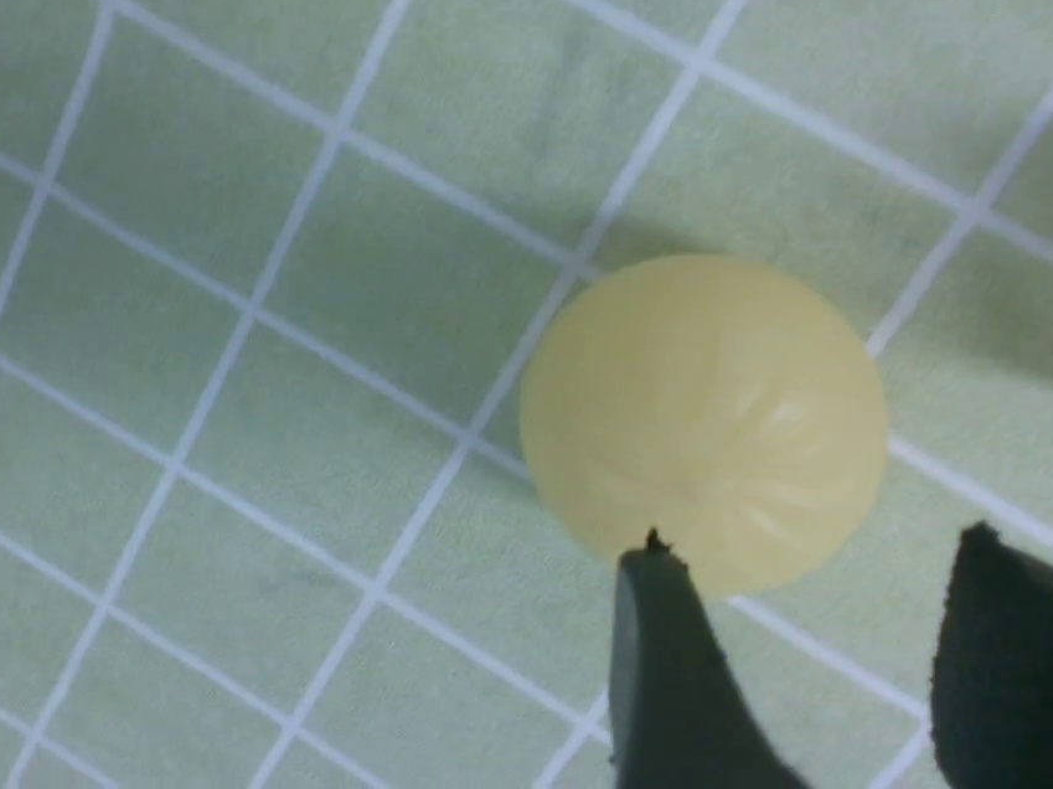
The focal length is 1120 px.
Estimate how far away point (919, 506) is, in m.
0.192
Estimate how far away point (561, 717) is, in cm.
22.1
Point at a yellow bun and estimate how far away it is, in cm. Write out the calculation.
Pixel: (701, 381)
Opposite edges: (534, 355), (878, 485)
Size in the image = sqrt((878 - 534)**2 + (485 - 355)**2) = 368 px
Actual size ~ 5.4 cm
Depth = focal length * actual size / size in the image = 1120 * 5.4 / 368 = 16.4 cm
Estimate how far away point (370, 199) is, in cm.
20.5
